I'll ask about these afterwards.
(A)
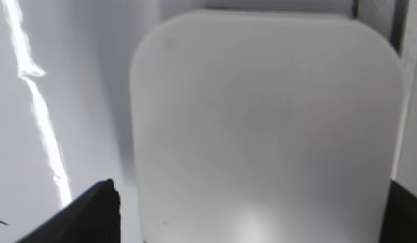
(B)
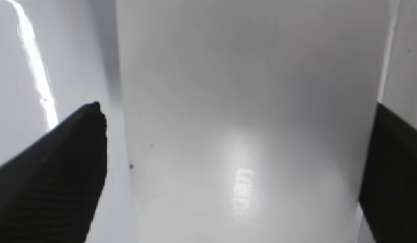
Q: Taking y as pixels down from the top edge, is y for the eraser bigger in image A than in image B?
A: yes
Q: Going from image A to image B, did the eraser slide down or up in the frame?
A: up
